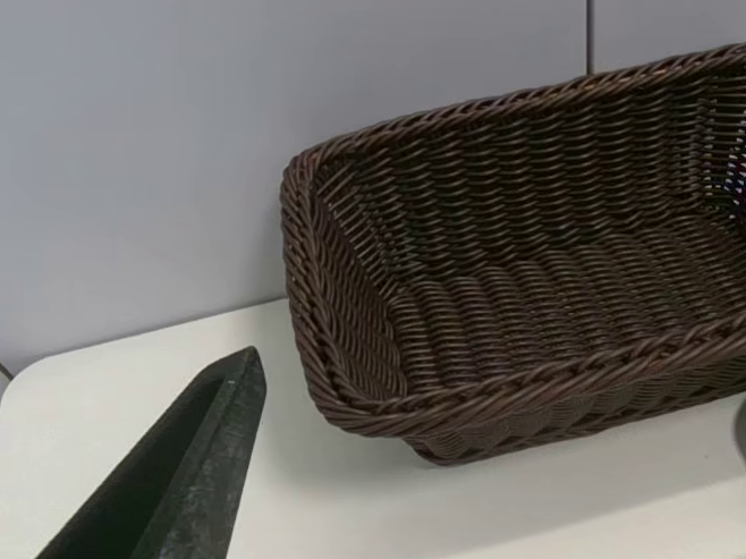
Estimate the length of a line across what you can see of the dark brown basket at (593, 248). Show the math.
Actual size ≈ 19.1 cm
Opposite edges: (585, 77), (659, 413)
Size in pixels = √((659 - 585)² + (413 - 77)²) = 344 px
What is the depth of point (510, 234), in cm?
45.6
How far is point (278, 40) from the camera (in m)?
0.358
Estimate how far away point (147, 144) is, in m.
0.385
